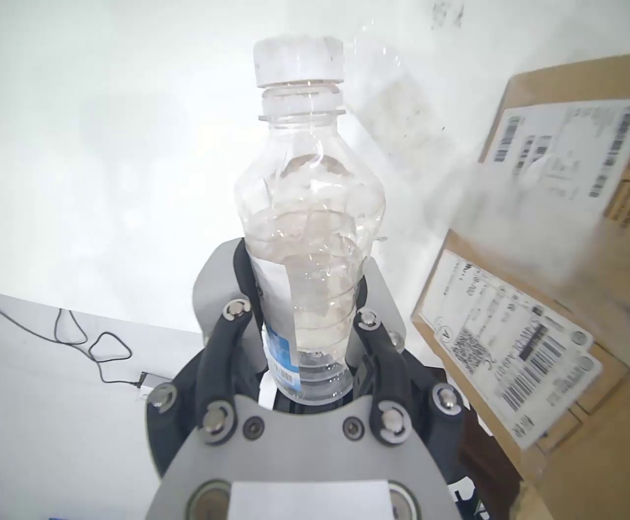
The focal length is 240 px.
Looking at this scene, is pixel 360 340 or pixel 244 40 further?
pixel 244 40

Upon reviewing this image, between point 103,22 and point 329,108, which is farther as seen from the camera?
point 103,22

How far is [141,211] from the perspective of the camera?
18.3 cm

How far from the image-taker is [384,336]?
8.3 centimetres

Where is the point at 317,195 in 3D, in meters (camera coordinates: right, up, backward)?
(0.004, 0.024, -0.085)

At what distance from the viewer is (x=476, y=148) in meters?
0.190

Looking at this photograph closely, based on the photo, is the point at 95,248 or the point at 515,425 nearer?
the point at 515,425

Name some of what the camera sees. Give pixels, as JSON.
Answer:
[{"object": "water bottle", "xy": [307, 197]}]

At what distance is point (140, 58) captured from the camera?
14.0 centimetres

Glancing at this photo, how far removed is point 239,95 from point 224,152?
0.039 metres

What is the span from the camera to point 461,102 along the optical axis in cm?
17.2

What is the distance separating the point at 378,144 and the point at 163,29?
0.163 metres

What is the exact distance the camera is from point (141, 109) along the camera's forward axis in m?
0.153

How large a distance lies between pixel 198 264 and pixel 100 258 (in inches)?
3.27

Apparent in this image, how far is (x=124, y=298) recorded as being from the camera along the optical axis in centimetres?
21.6

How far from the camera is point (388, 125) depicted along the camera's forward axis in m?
0.175

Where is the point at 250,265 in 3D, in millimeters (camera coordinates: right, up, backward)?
(-27, -2, -114)

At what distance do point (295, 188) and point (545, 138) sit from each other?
176 millimetres
